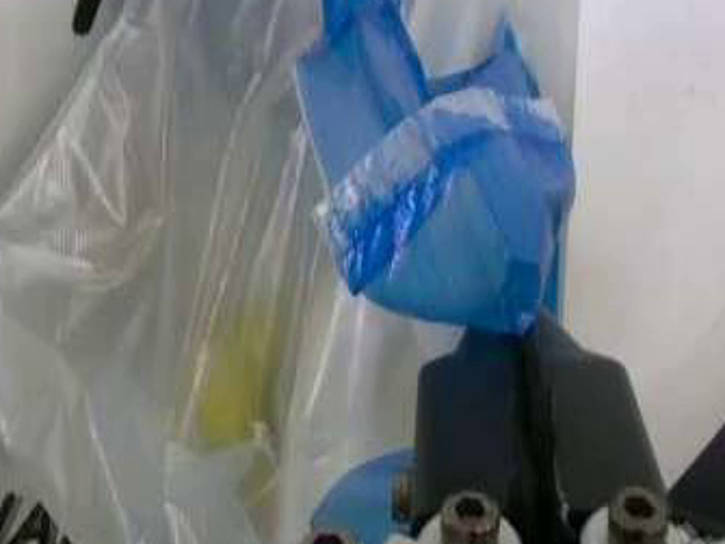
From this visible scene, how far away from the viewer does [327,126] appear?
14.5 cm

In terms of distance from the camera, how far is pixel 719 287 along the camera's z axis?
511 mm

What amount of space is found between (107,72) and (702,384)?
20.77 inches

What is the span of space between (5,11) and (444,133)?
0.149 m

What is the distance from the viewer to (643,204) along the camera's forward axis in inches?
17.25

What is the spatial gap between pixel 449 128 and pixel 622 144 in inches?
12.40

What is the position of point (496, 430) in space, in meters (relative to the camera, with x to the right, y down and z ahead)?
(0.020, 0.018, 0.104)

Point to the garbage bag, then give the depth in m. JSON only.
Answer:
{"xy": [442, 202], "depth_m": 0.122}

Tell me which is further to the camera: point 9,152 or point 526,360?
point 9,152

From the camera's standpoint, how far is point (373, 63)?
14.6 centimetres

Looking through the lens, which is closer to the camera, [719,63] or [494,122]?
[494,122]

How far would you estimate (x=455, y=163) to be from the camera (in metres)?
0.122

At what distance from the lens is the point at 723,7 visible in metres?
0.372

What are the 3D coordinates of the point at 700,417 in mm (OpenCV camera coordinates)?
(313, 100, 615)

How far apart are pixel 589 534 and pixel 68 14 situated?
0.640 ft

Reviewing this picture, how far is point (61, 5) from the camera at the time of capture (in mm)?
219

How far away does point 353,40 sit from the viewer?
0.500ft

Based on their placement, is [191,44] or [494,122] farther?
[191,44]
